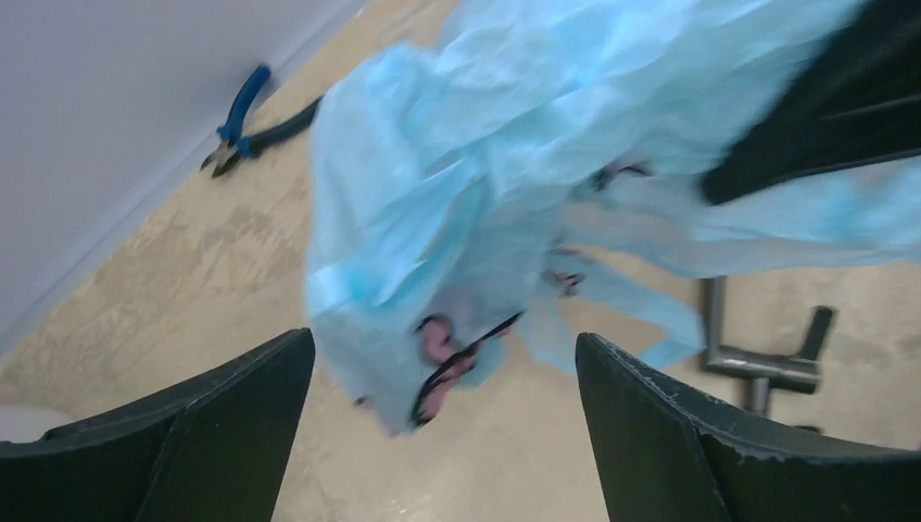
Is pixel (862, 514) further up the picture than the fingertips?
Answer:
no
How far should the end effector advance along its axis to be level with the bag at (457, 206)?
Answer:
about 1.8 cm
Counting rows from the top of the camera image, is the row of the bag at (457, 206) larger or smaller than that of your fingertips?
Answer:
smaller
